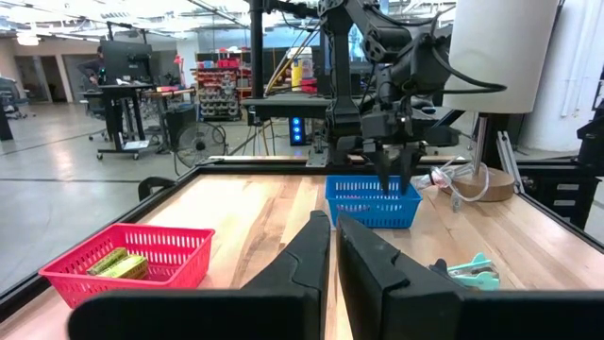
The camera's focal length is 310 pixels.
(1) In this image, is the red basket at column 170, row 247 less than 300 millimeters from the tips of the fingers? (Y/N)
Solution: N
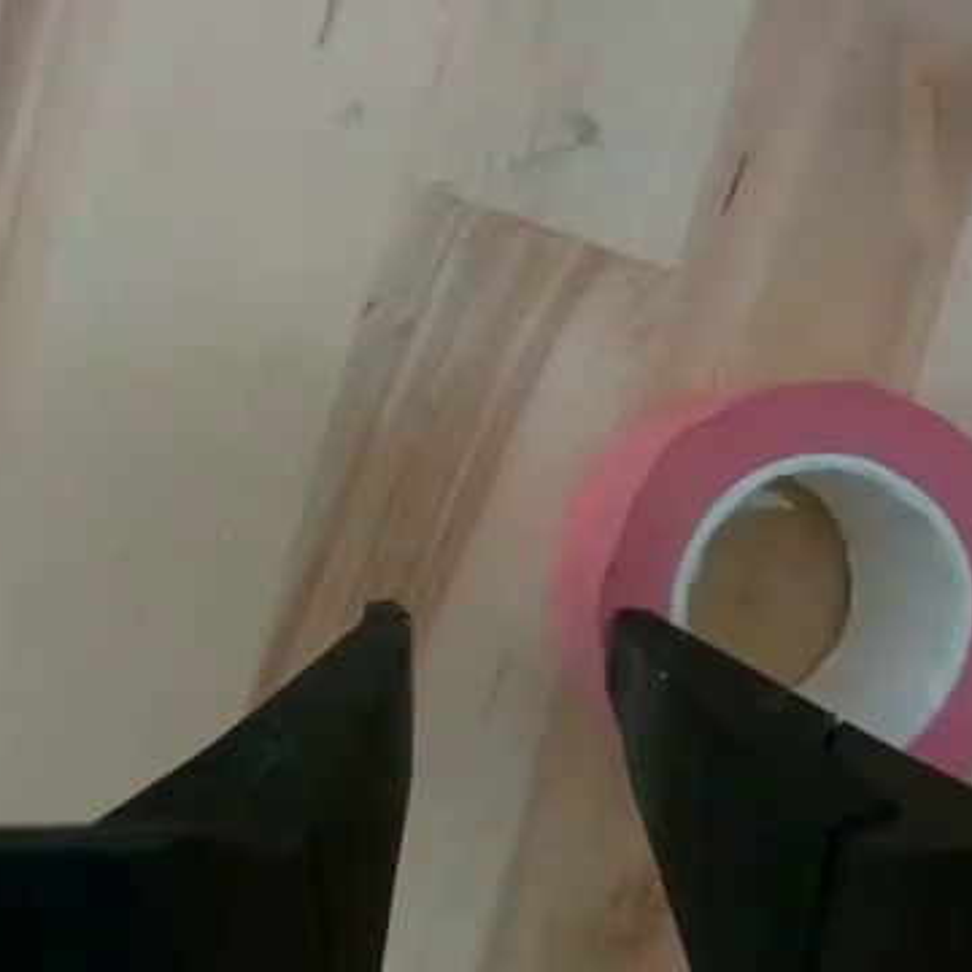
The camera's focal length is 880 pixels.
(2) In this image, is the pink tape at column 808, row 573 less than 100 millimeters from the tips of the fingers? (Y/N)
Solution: Y
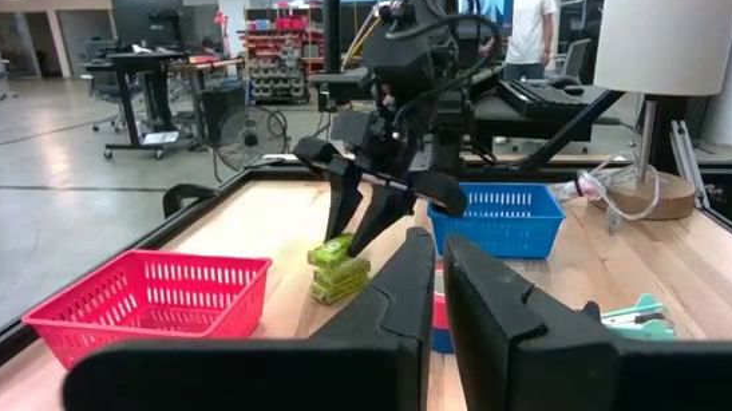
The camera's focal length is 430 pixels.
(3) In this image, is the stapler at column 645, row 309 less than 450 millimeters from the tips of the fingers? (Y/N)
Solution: Y
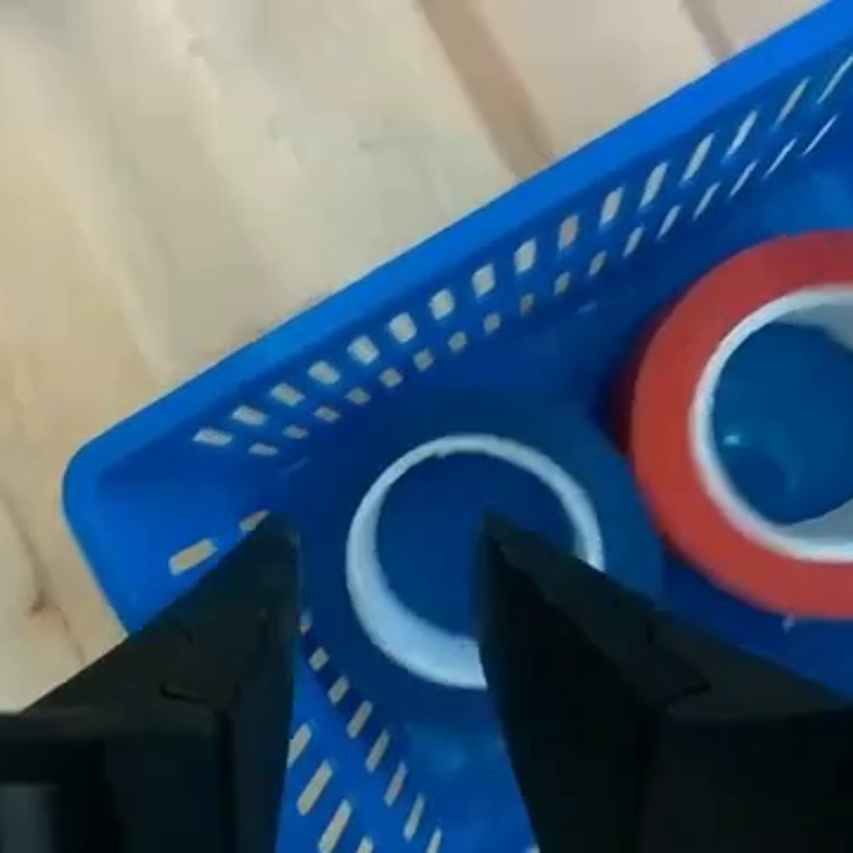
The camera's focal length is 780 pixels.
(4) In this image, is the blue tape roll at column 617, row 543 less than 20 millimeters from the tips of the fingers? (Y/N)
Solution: N
